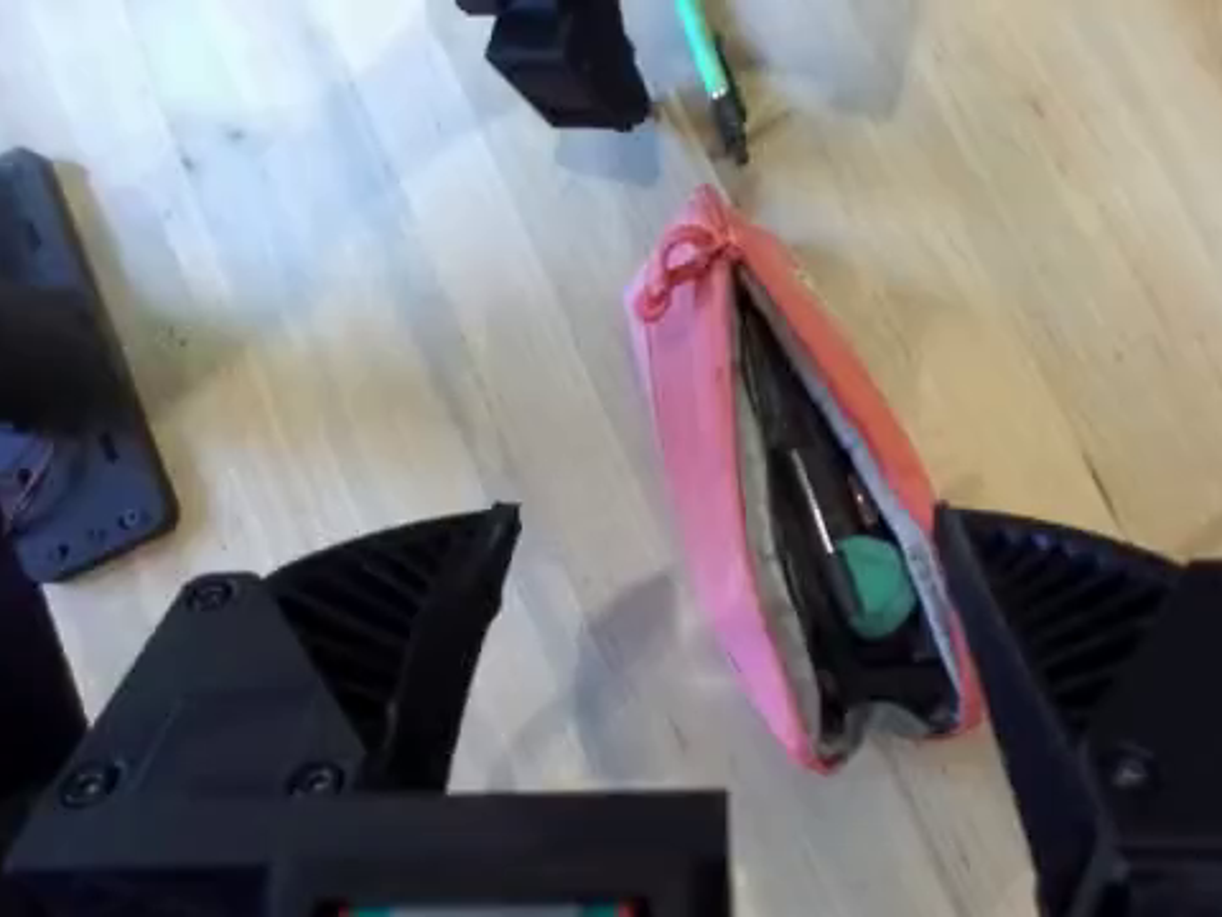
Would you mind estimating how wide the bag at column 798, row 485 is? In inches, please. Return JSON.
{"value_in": 3.5}
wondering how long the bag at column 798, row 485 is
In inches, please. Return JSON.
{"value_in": 8.2}
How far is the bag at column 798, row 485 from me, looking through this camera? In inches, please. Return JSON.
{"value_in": 14.7}
